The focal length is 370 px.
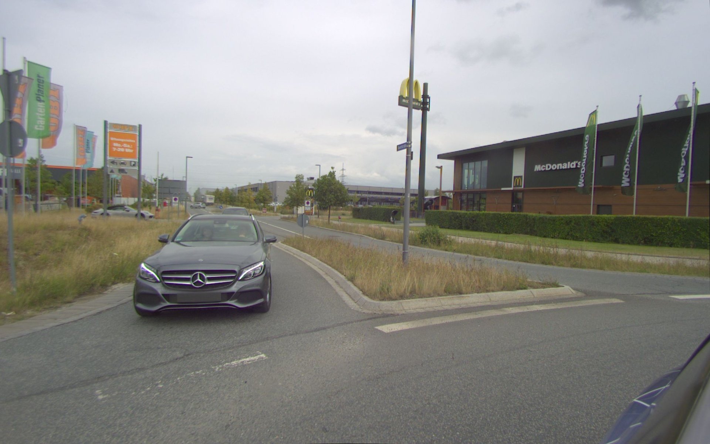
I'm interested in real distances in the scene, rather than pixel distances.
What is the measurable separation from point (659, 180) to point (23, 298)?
38877 millimetres

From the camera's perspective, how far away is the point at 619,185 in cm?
3260

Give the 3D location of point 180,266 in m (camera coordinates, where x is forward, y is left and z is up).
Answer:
(4.74, 2.19, -0.60)

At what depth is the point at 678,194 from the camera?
2862cm

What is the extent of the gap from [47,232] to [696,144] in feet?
117

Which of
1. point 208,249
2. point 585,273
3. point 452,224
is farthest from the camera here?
point 452,224

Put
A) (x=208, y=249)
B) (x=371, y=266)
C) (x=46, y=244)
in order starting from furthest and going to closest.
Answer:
(x=46, y=244) → (x=371, y=266) → (x=208, y=249)

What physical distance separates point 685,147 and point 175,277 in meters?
32.9

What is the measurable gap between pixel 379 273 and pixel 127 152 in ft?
89.2

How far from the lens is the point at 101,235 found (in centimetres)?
1675

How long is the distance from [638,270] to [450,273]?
342 inches

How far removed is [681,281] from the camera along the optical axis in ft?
29.6

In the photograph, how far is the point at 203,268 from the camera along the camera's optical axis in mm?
4752

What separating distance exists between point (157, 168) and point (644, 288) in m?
36.7

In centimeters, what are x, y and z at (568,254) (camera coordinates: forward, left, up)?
(1380, -821, -132)

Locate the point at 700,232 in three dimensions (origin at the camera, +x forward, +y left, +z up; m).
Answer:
(18.54, -17.69, -0.71)

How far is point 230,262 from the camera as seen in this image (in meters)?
4.90

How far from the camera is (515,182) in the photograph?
43.6 m

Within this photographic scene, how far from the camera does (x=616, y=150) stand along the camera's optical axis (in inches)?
1296

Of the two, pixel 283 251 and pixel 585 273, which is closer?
pixel 585 273

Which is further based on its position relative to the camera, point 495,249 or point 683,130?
point 683,130

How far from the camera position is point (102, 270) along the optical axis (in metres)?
7.85

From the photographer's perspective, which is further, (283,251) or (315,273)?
(283,251)
